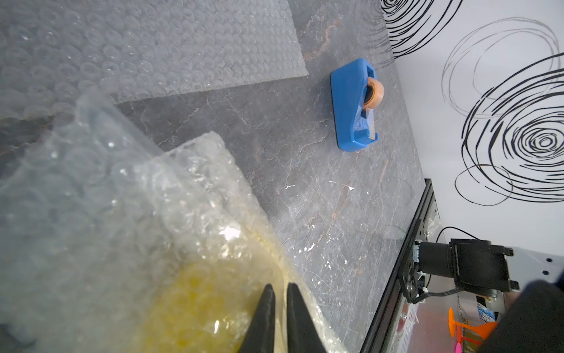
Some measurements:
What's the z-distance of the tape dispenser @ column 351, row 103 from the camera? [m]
Around 0.285 m
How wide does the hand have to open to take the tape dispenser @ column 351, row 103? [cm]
Around 6.7 cm
